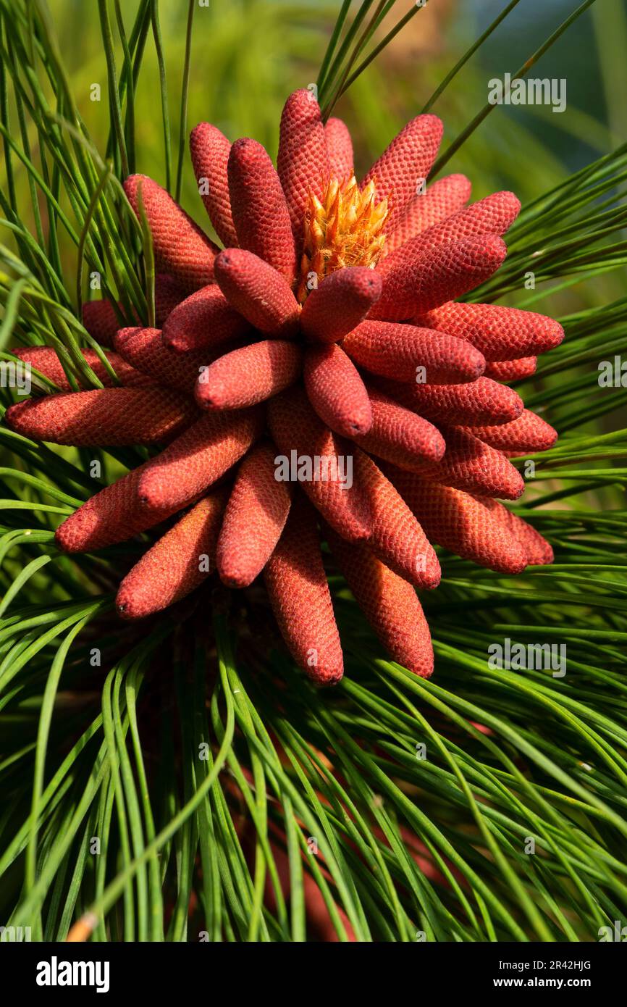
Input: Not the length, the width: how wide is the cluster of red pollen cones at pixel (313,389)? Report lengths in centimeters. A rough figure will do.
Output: I'd put it at 7 cm.
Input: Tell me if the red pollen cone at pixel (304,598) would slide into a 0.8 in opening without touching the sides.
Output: Yep
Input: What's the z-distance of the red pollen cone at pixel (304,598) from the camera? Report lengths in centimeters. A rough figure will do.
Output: Roughly 17 cm.
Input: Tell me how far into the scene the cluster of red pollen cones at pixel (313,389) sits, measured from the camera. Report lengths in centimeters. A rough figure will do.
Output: It's roughly 17 cm from the lens.
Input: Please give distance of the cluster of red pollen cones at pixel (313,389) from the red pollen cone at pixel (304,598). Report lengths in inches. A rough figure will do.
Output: That's roughly 1 in.
